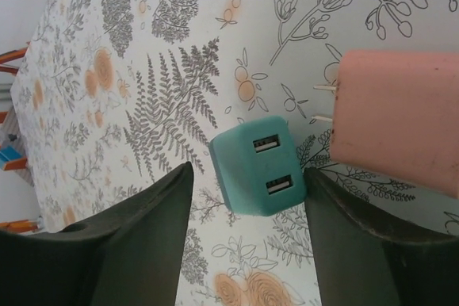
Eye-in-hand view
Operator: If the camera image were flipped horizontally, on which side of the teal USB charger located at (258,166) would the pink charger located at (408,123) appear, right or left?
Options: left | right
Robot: left
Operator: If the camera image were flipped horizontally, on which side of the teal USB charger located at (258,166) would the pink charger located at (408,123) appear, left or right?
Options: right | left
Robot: left
